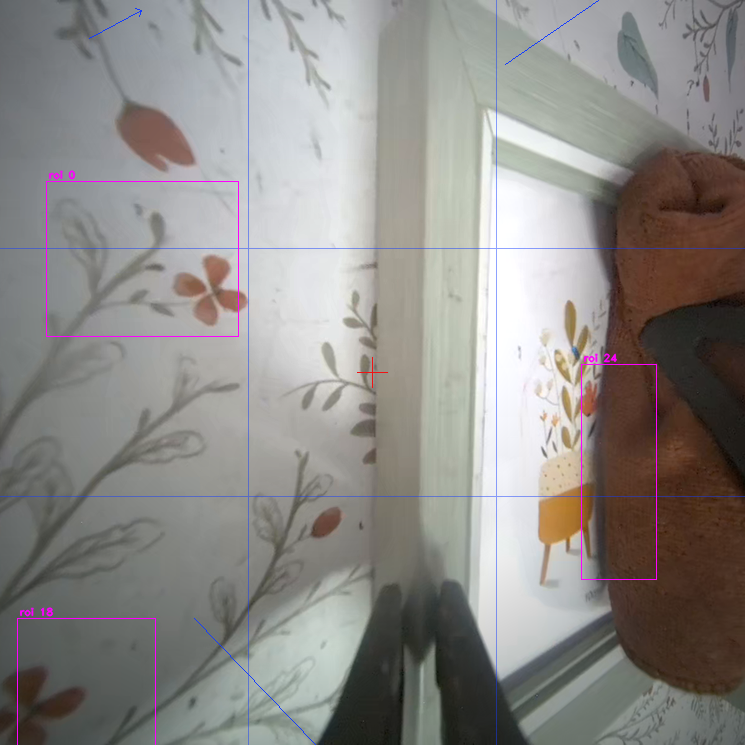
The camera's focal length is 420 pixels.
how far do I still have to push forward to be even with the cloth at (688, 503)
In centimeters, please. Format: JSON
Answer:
{"value_cm": 3.6}
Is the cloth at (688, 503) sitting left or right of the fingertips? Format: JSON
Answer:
{"value": "right"}
